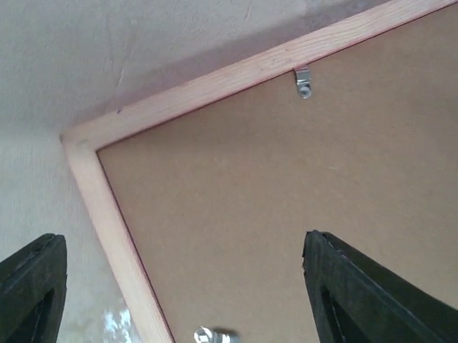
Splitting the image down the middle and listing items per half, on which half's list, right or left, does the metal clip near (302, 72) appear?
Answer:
Right.
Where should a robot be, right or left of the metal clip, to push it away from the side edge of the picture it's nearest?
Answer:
Right.
